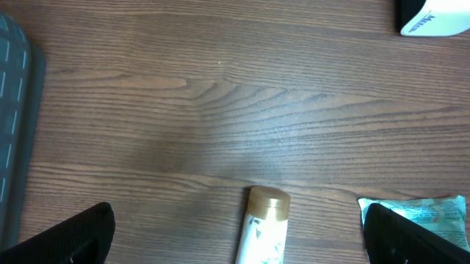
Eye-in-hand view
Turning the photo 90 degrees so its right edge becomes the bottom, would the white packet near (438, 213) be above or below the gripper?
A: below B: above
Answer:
A
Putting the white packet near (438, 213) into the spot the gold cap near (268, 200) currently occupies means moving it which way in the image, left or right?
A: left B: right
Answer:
A
